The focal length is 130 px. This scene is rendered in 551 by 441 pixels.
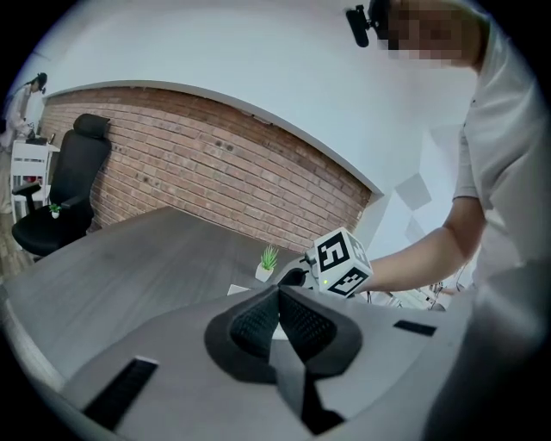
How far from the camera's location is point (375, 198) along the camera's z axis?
2.789ft

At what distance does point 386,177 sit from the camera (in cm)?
74.3

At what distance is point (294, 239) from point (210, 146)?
777 millimetres

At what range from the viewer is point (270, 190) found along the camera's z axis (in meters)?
0.761

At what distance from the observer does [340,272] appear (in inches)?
5.89

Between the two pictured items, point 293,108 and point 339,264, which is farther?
point 293,108

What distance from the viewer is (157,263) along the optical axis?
279 mm

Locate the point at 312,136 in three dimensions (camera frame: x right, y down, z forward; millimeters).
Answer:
(193, -442, 593)

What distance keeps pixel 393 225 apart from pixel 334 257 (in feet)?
3.352

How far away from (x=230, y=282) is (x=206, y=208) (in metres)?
0.514

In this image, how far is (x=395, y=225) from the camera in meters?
0.792

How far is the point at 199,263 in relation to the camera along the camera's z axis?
0.373 metres

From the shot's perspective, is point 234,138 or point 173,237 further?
point 234,138

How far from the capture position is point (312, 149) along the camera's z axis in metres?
0.740

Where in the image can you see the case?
(237, 289)

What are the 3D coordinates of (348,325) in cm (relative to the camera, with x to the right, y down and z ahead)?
(3.6, 5.1, 4.9)

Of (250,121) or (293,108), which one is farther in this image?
(250,121)

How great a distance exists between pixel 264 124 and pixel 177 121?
0.530 m
